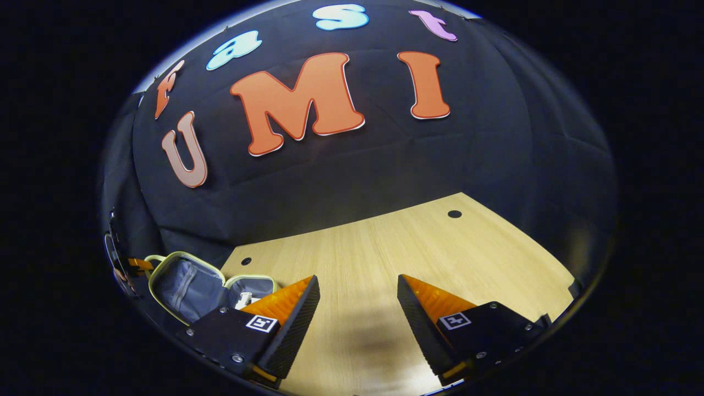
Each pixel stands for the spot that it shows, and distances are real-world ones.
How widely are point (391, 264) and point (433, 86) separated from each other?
1.984ft

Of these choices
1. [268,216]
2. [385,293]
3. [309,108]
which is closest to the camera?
[385,293]

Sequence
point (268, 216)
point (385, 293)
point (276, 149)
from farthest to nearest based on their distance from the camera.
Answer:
point (268, 216), point (276, 149), point (385, 293)

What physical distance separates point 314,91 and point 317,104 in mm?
44

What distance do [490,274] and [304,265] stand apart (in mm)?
531

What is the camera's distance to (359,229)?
2.050 feet

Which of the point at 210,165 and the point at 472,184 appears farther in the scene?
the point at 472,184

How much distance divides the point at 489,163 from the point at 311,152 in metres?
0.677

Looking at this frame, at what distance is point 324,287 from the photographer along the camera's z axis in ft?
1.359

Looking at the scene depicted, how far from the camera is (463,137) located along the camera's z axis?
481 millimetres

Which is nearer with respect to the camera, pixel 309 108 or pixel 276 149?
pixel 309 108

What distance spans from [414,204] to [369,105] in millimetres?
432

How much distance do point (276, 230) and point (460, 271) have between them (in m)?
0.645

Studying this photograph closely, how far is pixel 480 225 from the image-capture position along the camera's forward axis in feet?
1.490

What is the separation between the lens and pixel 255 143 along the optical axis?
0.437 metres

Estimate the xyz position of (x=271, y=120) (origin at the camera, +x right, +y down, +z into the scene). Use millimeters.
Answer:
(-232, -264, 406)

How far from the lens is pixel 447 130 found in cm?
46.8

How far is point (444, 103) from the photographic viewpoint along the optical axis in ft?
1.349

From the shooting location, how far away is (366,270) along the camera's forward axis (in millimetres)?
441

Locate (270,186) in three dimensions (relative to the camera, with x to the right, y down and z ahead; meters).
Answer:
(-0.272, -0.060, 0.531)

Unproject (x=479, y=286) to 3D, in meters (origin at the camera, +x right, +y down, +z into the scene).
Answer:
(0.285, 0.215, 0.279)

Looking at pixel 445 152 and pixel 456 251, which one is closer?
pixel 456 251

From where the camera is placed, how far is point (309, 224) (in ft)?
2.116
